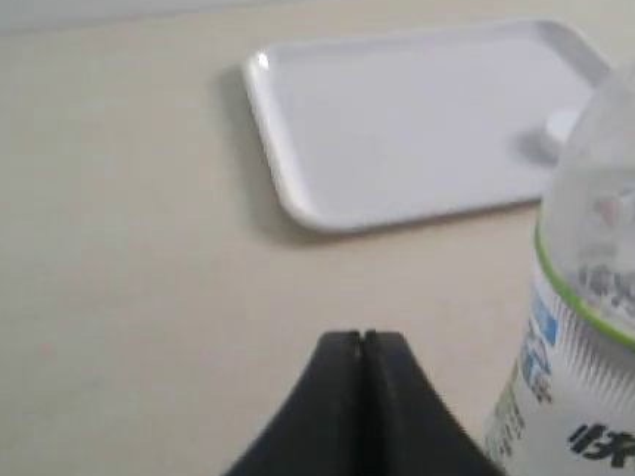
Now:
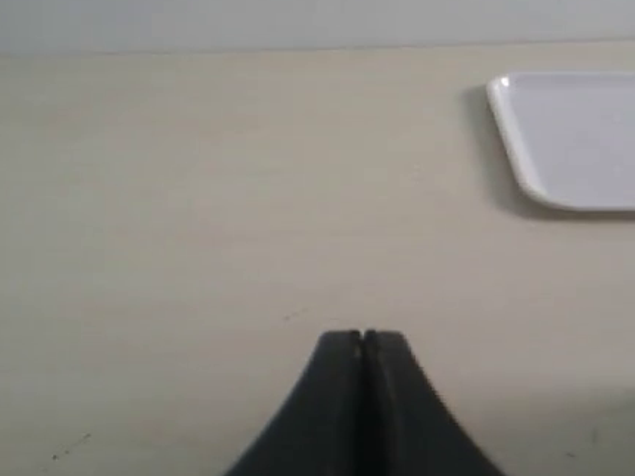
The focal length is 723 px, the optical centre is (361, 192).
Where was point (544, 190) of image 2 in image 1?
[313, 209]
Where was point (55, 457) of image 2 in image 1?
out of view
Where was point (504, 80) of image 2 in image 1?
[263, 59]
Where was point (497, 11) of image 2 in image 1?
out of view
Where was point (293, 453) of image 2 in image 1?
on the gripper
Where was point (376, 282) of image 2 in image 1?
[105, 373]
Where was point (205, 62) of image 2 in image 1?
out of view
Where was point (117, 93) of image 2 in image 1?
out of view
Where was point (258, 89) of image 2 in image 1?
out of view
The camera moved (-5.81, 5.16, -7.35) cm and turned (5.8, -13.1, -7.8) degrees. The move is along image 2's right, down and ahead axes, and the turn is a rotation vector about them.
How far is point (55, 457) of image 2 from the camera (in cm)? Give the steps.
Match in image 1: out of view, so can't triangulate
Estimated depth ≈ 31.3 cm
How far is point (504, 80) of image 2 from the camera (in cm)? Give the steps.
Match in image 1: (263, 59)
Lens distortion: small
With the camera's turn undone = (263, 59) rotated by (-5.8, 13.1, 7.8) degrees = (443, 133)
Disparity in x = 443 - 504 = -61 px
Pixels from centre = 443 - 361 = 82 px
Depth = (focal length × move right - pixels from centre × move ahead) / disparity = (723 × (-5.81) - 82 × (-7.35)) / (-61) = (-4200.63 - (-602.7)) / (-61) = -3597.93 / (-61) = 59.0 cm
